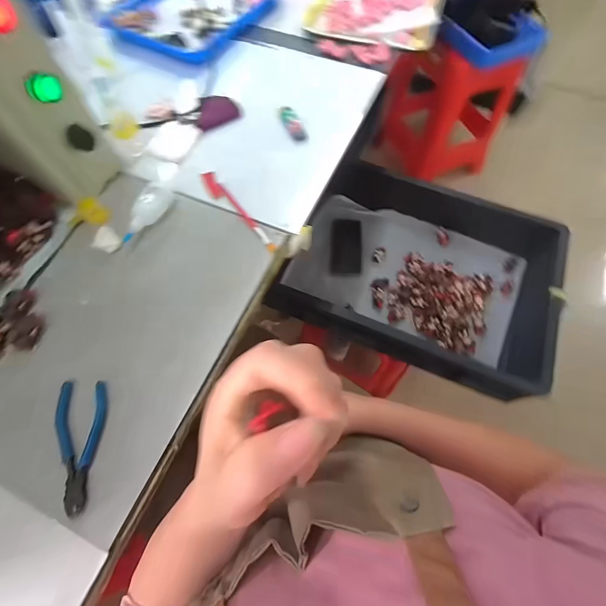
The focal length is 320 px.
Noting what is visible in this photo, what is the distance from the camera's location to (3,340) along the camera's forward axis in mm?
381

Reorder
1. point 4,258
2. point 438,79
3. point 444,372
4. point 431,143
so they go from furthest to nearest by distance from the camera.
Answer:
point 431,143, point 438,79, point 444,372, point 4,258

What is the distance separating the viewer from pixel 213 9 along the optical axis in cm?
64.8

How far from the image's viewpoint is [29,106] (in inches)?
13.97

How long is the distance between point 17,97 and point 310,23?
0.568 m

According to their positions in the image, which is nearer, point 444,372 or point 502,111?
point 444,372

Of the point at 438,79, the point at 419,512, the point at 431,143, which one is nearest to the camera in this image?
the point at 419,512

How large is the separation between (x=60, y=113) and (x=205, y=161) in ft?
0.590

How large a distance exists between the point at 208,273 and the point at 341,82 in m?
0.423

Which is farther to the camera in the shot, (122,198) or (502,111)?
(502,111)

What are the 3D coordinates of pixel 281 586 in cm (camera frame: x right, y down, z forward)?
(-1.6, 20.3, 22.8)

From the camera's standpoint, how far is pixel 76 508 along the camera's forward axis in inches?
12.20

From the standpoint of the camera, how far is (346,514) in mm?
237

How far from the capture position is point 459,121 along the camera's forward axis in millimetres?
1274

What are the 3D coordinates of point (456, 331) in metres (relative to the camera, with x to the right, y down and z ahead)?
(0.337, 0.062, 0.701)

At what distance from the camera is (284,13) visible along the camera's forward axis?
0.655 meters

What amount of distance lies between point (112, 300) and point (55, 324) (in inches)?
2.67

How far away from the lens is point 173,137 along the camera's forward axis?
0.518 m

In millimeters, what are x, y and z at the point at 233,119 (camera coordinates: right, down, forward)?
(-116, -306, 530)

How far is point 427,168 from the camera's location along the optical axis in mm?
1409

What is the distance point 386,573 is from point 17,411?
0.438 metres

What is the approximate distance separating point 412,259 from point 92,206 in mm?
650

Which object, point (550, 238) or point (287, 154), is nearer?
point (287, 154)
